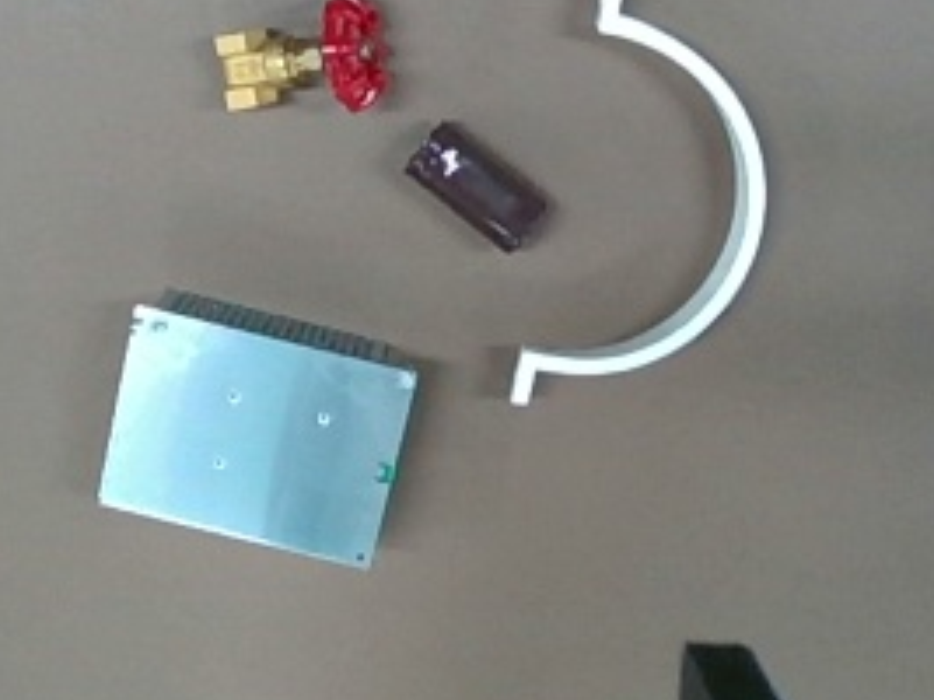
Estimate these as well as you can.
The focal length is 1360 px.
The small grey metal box seen at (257,418) is approximately 128 millimetres in width.
In the real scene, the small grey metal box seen at (257,418) and the dark electrolytic capacitor seen at (460,169) are separated by 144 millimetres, point to point.
